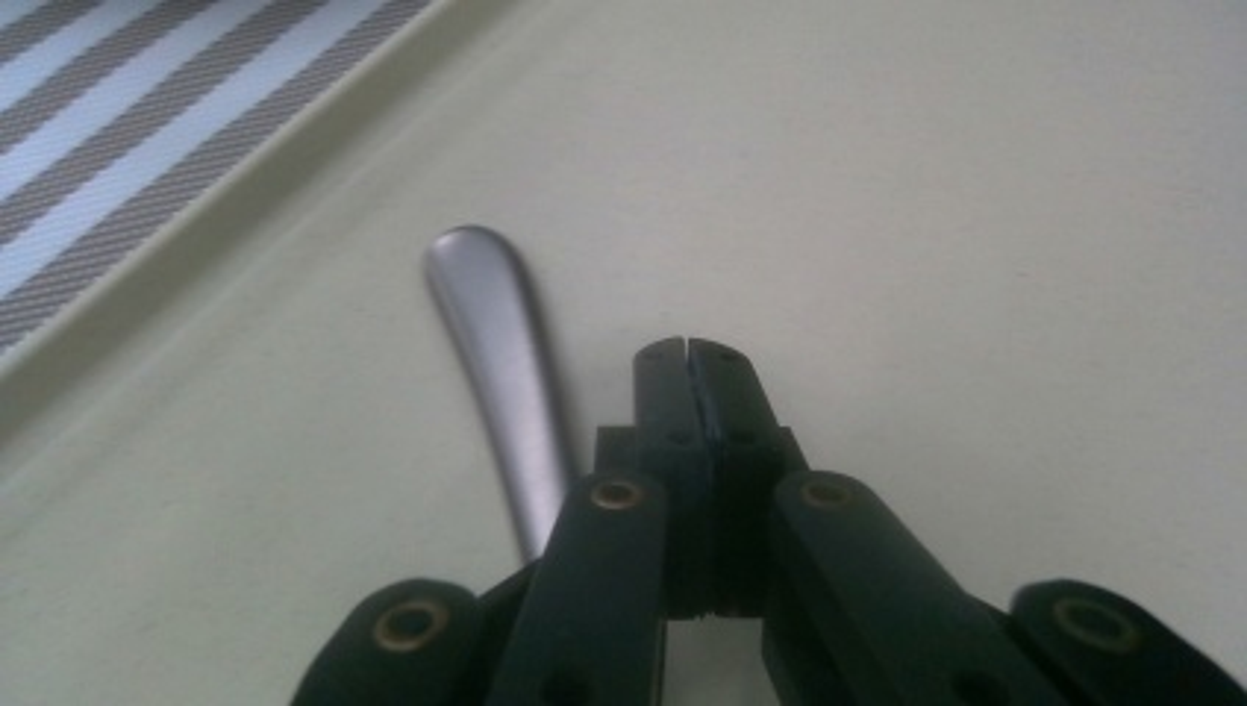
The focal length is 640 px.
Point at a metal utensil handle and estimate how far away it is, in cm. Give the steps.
Pixel: (495, 354)
Opposite edges: (476, 400), (557, 372)
Size in pixels = sqrt((557 - 476)^2 + (400 - 372)^2) = 86 px
Real size: about 1.5 cm
Distance from the camera = focal length * real size / size in pixels = 640 * 1.5 / 86 = 11.2 cm
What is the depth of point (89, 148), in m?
0.14
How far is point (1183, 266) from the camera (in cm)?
12.9
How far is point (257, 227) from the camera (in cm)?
12.6
